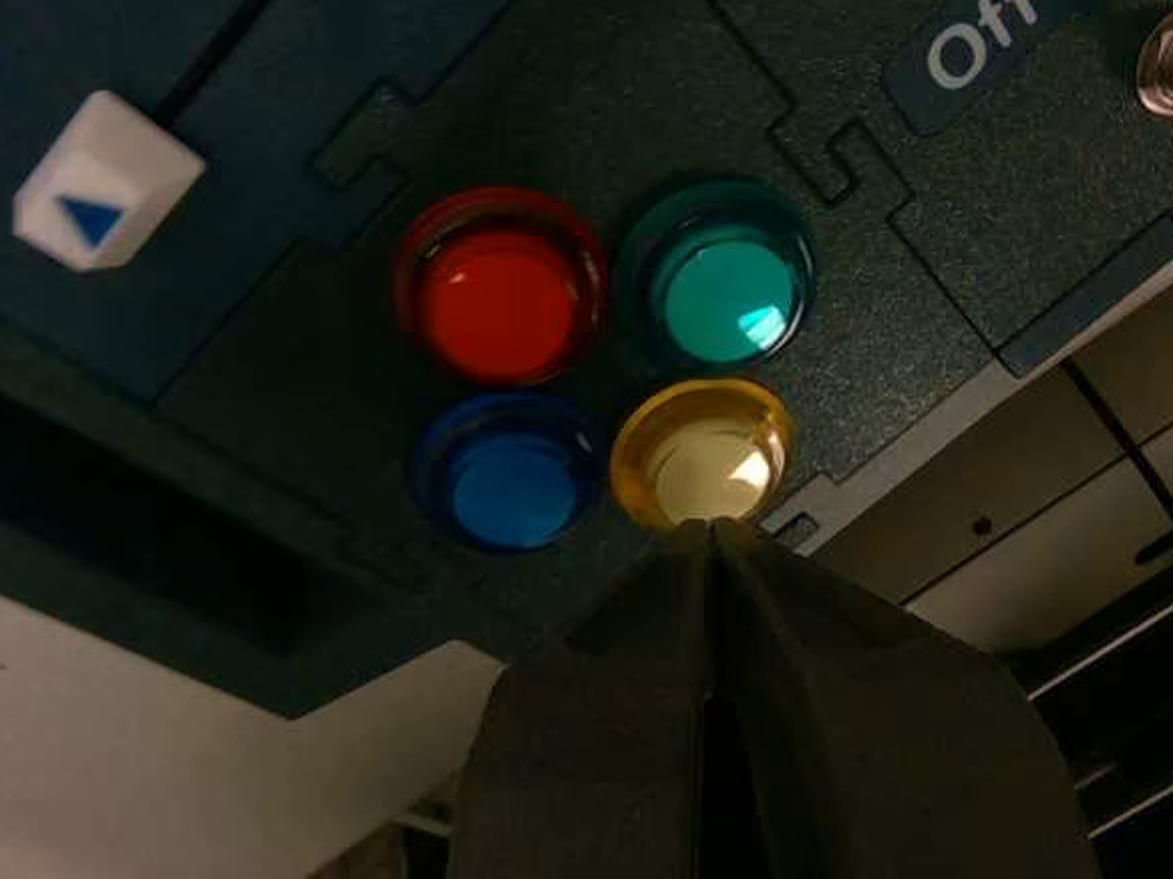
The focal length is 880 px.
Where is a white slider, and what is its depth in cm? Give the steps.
Pixel: (107, 182)
Edge pixels: (52, 259), (153, 123)
Span in the image = √((153 − 52)² + (259 − 123)²) = 169 px
True span ≈ 2.0 cm
Depth = focal length × true span ÷ span in the image = 880 × 2.0 ÷ 169 = 10.4 cm
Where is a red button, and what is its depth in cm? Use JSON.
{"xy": [499, 288], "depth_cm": 12.2}
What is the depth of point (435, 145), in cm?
11.8
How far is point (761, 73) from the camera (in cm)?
12.1
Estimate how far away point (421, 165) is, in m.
0.12
